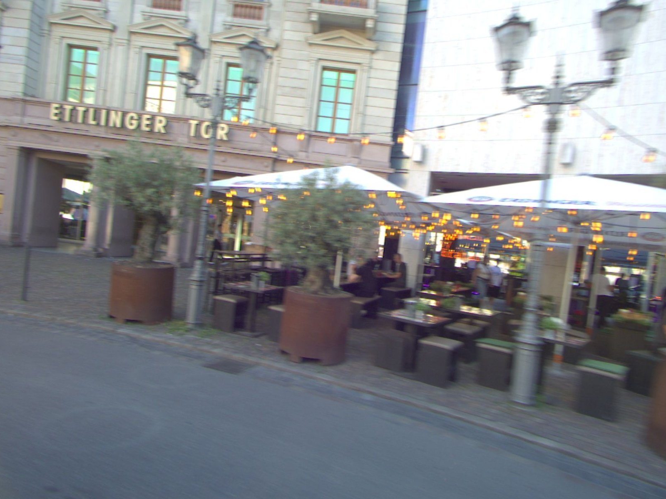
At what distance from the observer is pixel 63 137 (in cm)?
1433

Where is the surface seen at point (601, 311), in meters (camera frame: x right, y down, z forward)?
(7.29, 1.61, 10.84)

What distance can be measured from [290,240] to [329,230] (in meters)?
0.50

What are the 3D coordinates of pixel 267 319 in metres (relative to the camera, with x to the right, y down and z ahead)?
(-1.24, 1.28, 7.82)

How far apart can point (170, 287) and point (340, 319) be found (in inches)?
121

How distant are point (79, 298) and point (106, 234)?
25.4ft

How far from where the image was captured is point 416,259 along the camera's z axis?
1380 cm

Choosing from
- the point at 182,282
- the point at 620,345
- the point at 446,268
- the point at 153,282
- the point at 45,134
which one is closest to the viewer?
the point at 153,282

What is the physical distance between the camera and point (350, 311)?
18.6 feet

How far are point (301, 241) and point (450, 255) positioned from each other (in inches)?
594

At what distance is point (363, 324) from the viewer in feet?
27.1

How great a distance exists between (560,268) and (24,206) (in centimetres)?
1783

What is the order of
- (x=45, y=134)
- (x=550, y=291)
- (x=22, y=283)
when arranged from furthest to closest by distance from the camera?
1. (x=45, y=134)
2. (x=550, y=291)
3. (x=22, y=283)

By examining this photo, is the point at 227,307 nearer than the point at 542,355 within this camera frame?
No

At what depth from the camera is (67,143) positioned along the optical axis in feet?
46.9

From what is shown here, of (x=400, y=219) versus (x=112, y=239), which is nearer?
(x=400, y=219)

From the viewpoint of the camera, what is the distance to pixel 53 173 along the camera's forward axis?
15.8 m

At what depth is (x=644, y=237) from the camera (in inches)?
279

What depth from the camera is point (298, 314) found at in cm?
539

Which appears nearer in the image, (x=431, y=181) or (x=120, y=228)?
(x=431, y=181)

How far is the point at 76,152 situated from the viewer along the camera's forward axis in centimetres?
1427

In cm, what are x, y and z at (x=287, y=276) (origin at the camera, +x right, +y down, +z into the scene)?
(-107, 62, 972)

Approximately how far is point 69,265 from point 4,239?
185 inches
